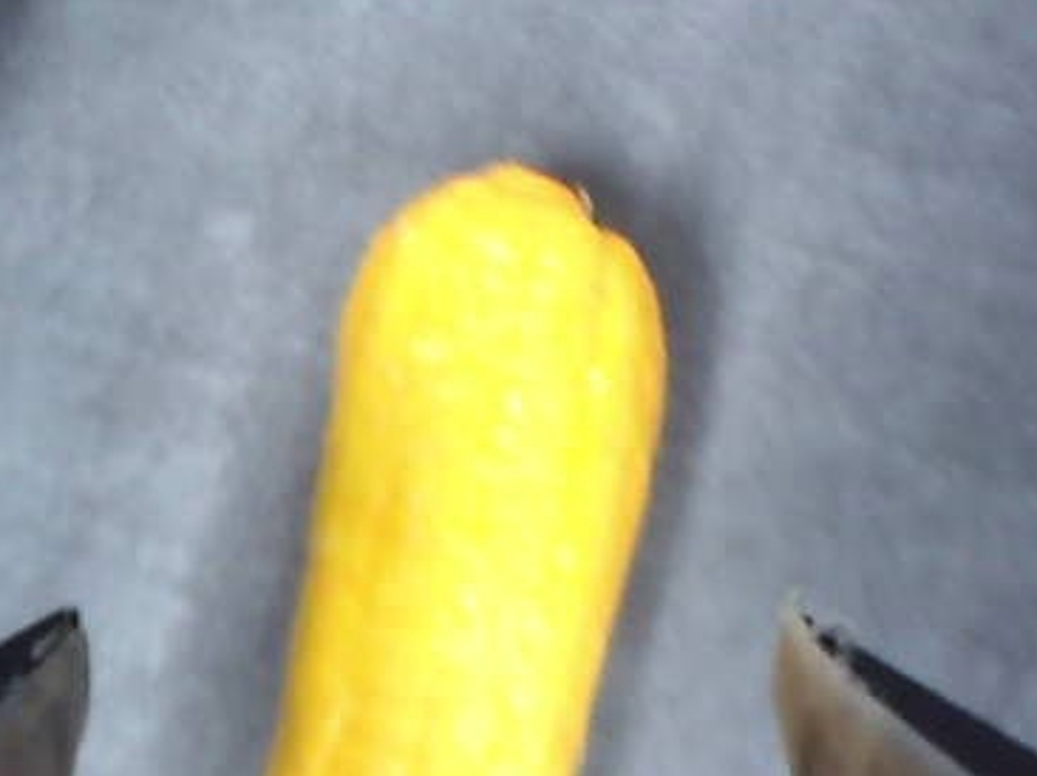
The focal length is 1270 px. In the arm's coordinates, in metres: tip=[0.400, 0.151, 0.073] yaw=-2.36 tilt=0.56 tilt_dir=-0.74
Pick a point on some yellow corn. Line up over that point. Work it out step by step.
Yellow corn: at (497, 414)
Where the gripper would land: (466, 695)
Error right in the image ≈ 0.003 m
Error up in the image ≈ 0.031 m
Image right, in the arm's axes = (cos(yaw), sin(yaw)) = (cos(-2.36), sin(-2.36)) = (-0.710, -0.704)
Image up, in the arm's axes = (-sin(yaw), cos(yaw)) = (0.704, -0.710)
Move = error right × image right + error up × image up = 0.003 × (-0.710, -0.704) + 0.031 × (0.704, -0.710) = (0.020, -0.024) m
New position = tip + move = (0.400, 0.151) + (0.020, -0.024) = (0.420, 0.127) m
Distance to move = √(0.020² + (-0.024)²) = 0.031 m
Lined up to begin with (within 0.02 m)? 0.031 ≥ 0.02, so no
